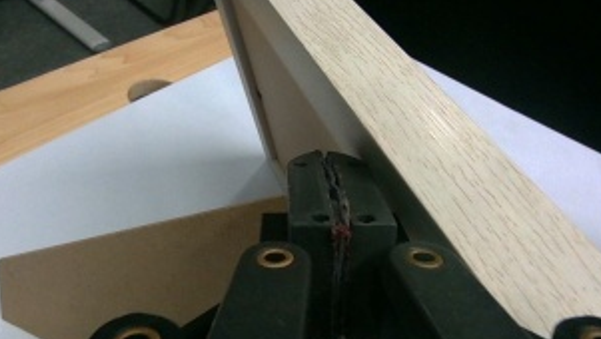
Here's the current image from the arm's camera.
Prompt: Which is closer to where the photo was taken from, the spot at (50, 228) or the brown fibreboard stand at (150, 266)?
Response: The brown fibreboard stand at (150, 266).

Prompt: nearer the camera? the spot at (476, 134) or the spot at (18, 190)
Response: The spot at (476, 134).

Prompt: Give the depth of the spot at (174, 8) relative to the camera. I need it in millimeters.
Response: 1534 millimeters.

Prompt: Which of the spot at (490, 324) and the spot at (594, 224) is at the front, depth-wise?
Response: The spot at (490, 324).

